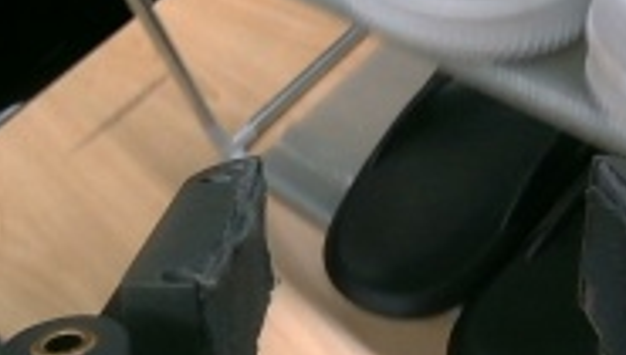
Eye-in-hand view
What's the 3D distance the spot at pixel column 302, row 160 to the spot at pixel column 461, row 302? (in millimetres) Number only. 143
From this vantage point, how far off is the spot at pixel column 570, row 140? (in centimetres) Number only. 36.4
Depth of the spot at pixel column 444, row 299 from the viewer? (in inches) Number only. 13.2
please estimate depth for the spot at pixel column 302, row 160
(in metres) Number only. 0.441
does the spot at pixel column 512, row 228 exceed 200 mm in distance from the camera yes
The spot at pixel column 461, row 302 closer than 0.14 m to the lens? no
